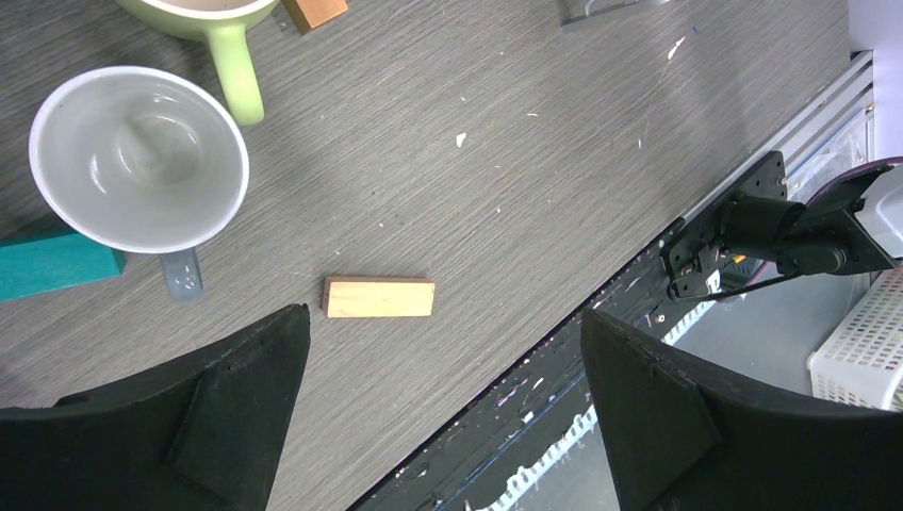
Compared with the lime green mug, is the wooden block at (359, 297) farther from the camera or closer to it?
farther

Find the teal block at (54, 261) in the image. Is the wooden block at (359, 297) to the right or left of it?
right

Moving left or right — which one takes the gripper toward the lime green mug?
left

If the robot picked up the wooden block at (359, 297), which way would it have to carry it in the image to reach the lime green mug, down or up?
up

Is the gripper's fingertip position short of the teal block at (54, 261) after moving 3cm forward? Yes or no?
yes

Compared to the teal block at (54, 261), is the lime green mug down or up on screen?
up

